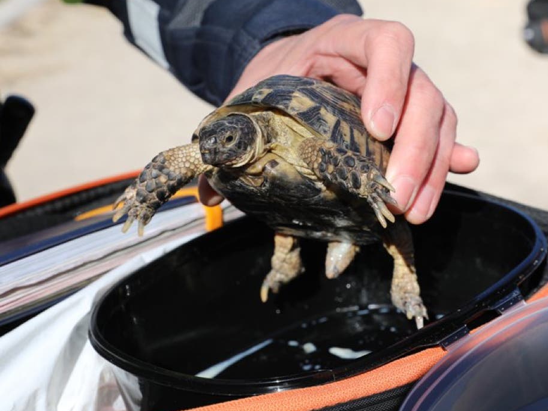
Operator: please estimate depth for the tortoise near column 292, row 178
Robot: About 65.1 centimetres.
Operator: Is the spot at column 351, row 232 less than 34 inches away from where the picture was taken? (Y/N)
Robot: Y.
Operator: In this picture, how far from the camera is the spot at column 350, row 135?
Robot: About 64.8 centimetres.
